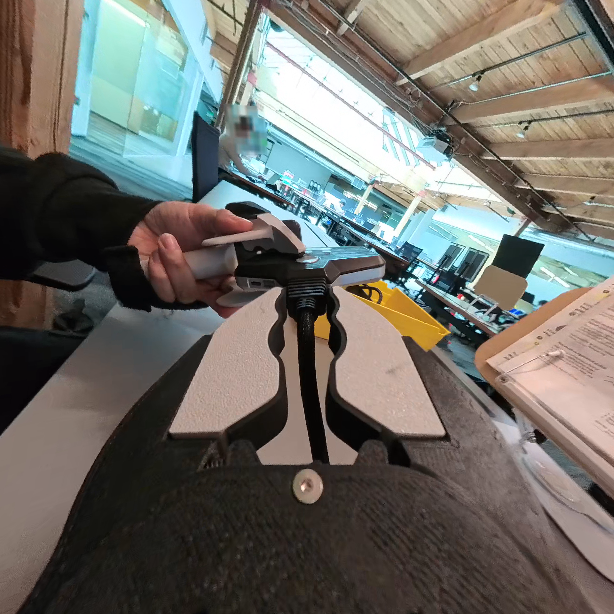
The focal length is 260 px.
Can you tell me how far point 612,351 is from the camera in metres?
0.352

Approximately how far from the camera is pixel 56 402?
185mm

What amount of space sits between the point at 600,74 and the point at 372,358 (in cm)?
494.4

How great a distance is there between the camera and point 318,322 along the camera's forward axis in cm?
44.1

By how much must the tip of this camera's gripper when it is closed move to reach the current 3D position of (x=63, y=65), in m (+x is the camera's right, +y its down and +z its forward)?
(-0.530, -0.519, 0.417)

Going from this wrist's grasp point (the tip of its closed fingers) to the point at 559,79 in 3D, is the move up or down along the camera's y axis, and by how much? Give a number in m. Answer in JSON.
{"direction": "up", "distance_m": 2.808}

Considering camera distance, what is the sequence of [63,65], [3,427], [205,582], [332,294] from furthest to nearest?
[63,65], [3,427], [332,294], [205,582]

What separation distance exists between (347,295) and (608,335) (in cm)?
48.0

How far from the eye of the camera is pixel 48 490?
14.7cm

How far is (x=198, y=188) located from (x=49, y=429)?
1179 mm

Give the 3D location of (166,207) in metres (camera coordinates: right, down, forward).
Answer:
(-0.117, -0.083, 0.216)

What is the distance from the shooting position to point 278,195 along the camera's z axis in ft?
9.563

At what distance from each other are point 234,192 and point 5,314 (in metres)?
1.054

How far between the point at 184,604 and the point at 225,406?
36 mm

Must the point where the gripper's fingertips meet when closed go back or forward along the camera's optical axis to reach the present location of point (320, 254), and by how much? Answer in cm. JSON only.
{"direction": "forward", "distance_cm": 3.1}

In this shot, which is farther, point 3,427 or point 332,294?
point 3,427

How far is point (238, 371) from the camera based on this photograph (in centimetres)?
8.0

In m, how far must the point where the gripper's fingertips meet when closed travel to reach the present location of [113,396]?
0.187

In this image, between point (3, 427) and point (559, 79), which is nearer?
point (3, 427)

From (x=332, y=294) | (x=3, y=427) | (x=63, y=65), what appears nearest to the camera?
(x=332, y=294)

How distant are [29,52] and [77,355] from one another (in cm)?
65.6

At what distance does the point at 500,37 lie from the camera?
8.905 ft

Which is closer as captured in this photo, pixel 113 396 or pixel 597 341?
pixel 113 396

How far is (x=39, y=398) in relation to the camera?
18.3 centimetres

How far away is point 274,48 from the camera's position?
15.171 feet

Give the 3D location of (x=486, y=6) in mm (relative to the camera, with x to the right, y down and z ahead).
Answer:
(1946, -3256, 2792)

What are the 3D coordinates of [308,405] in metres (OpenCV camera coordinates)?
(0.001, 0.042, 0.111)
